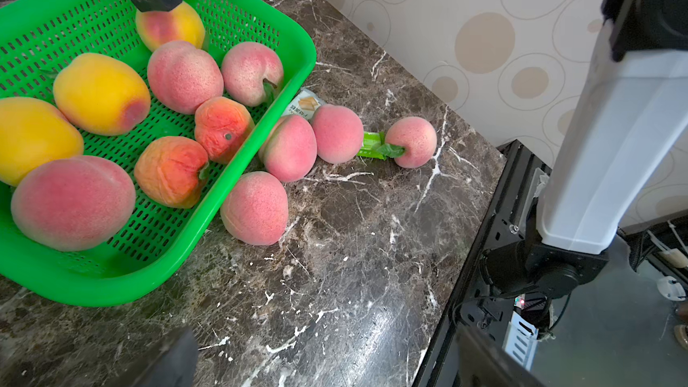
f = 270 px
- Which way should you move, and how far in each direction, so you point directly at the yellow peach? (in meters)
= left: 0.194; up: 0.100
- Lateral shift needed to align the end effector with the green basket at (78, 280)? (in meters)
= left: 0.171
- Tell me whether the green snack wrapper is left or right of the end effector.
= right
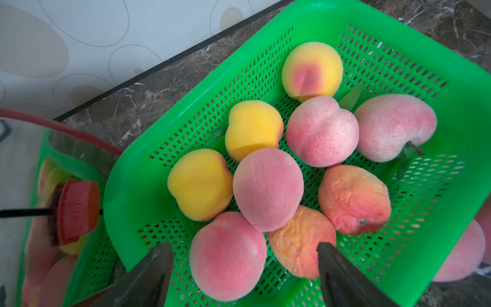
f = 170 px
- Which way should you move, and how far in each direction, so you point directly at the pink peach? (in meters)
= left: 0.014; down: 0.062
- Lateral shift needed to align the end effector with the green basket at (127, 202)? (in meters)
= left: 0.121
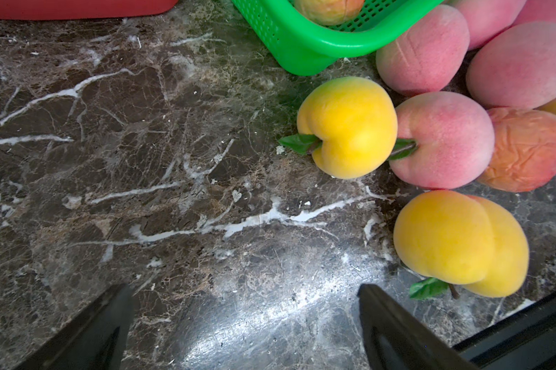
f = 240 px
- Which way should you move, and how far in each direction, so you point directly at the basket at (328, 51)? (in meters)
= right: 0.059; up: 0.078
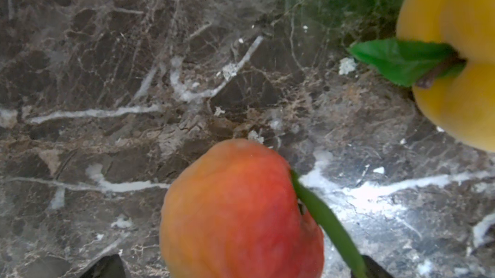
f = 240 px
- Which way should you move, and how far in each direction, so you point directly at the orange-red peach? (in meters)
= right: 0.001; up: 0.028
